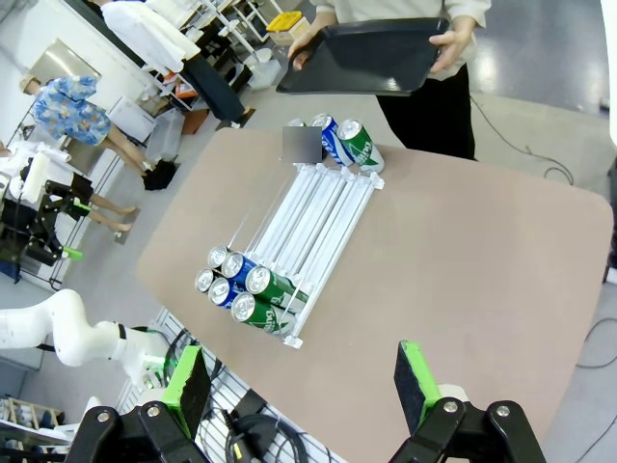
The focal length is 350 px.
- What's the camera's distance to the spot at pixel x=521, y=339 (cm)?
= 45.7
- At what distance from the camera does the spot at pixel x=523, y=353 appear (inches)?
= 17.5
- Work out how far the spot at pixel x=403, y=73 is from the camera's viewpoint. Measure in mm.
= 579
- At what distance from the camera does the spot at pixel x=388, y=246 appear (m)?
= 0.646
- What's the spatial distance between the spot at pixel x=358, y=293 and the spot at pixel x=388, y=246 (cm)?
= 10.5
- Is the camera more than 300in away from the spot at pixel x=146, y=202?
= No
